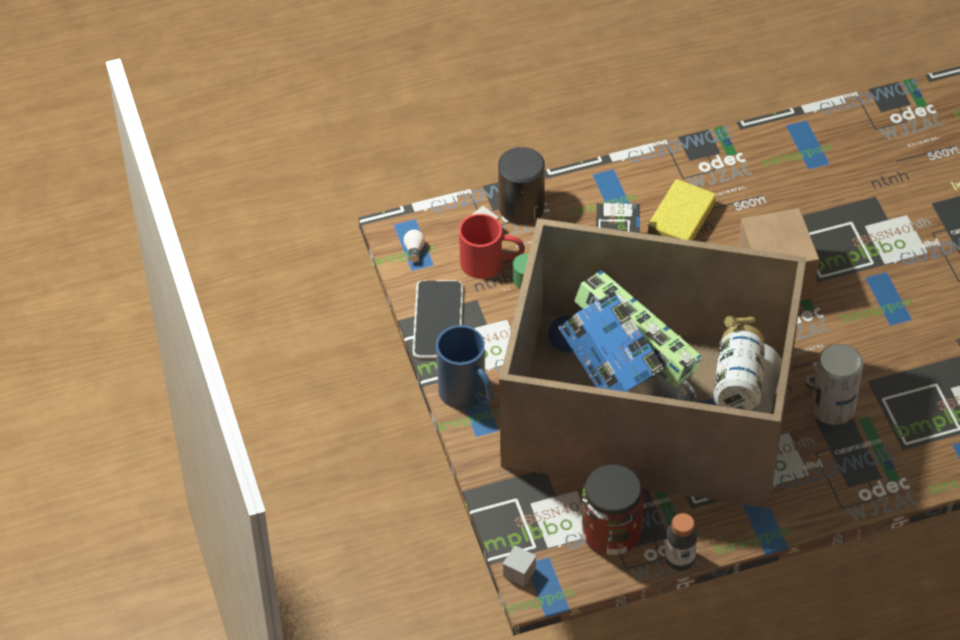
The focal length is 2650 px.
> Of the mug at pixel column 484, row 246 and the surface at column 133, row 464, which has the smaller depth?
The mug at pixel column 484, row 246.
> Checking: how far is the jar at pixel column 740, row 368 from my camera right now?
3.80 metres.
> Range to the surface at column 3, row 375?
4.91 metres.
